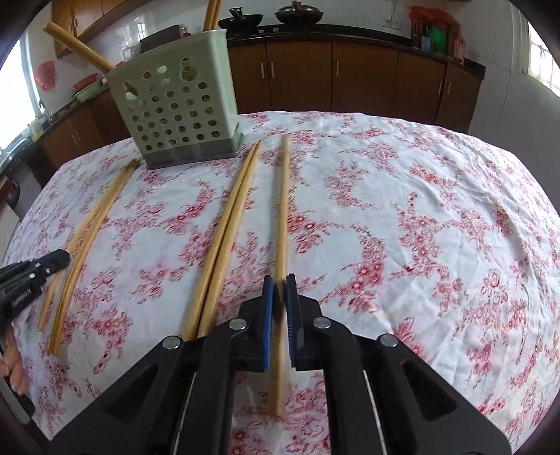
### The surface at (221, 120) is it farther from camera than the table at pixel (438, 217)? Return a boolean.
True

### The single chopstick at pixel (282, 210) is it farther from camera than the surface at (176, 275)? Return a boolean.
True

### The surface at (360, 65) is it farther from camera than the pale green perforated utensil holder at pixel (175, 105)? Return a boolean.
True

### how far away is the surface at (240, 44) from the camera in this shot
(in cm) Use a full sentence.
Seen from the camera, the surface at (240, 44) lies at a depth of 89 cm.

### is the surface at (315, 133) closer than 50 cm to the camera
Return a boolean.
True

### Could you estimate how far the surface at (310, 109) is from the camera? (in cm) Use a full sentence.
From the viewpoint of this photo, the surface at (310, 109) is 123 cm away.

